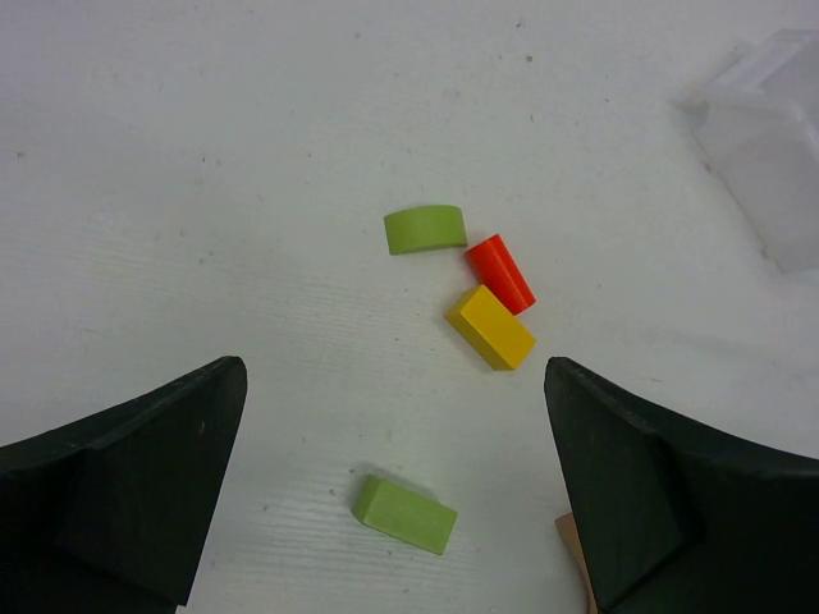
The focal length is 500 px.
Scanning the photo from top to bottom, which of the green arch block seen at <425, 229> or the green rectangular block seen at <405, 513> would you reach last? the green rectangular block
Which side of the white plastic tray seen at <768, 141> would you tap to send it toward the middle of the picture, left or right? right
